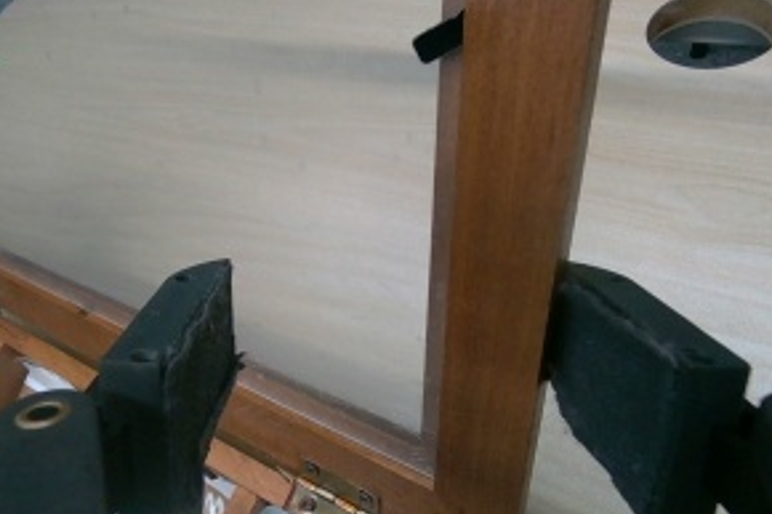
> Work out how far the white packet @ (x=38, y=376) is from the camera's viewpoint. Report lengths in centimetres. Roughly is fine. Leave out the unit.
22
